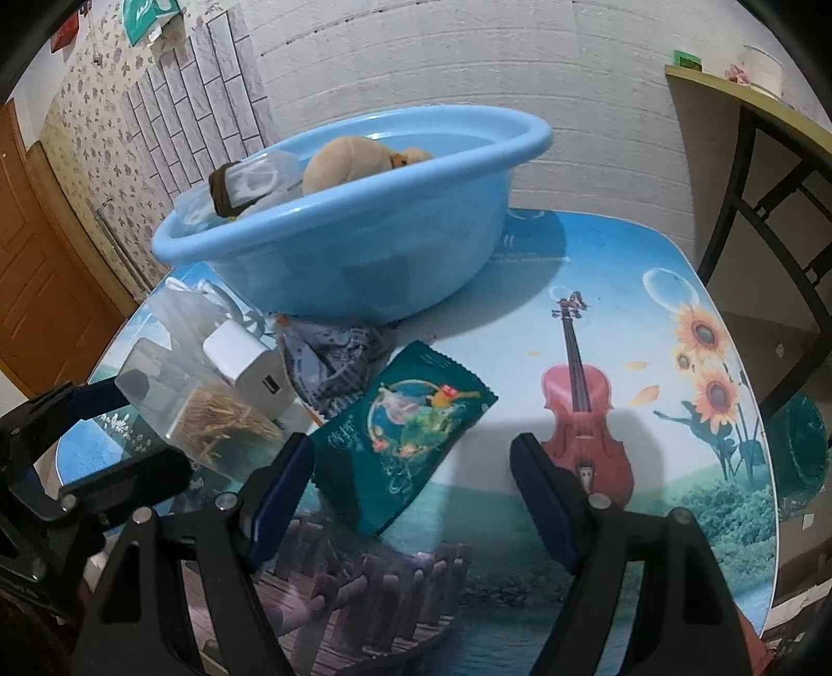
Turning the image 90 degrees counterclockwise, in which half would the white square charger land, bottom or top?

bottom

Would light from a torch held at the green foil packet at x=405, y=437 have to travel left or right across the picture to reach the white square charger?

left

